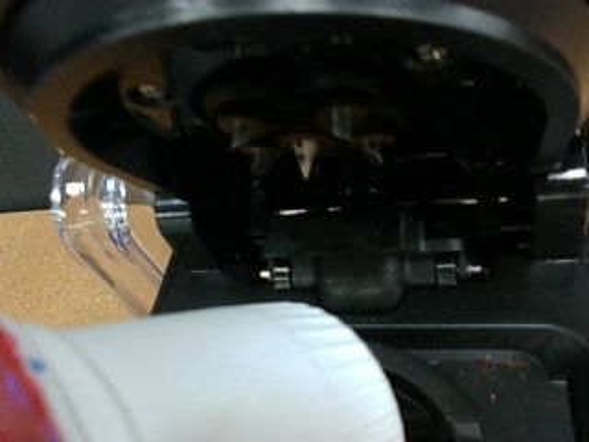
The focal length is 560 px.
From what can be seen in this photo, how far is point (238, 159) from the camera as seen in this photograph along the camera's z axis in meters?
0.151

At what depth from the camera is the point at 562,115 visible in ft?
0.296

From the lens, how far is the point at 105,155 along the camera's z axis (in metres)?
0.112

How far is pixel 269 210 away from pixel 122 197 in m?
0.063

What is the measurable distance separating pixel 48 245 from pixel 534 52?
24.13 inches

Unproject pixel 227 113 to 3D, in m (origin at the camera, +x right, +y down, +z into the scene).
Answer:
(-0.013, -0.019, 0.098)

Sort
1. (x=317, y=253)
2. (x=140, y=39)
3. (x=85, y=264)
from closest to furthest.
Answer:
(x=140, y=39), (x=317, y=253), (x=85, y=264)

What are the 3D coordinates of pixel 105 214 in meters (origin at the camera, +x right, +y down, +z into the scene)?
(-0.070, -0.002, 0.200)

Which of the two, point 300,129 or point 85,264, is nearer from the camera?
point 300,129

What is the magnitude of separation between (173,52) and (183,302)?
3.36 inches

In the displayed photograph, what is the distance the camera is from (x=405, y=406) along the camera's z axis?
13.6cm

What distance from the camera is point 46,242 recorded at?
0.608 meters

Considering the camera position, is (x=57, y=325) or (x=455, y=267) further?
(x=57, y=325)

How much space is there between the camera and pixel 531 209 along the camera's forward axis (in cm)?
13.3

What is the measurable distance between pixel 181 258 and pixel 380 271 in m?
0.058

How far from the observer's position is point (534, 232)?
0.132m

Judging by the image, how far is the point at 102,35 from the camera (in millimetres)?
68

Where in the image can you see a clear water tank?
(92, 212)
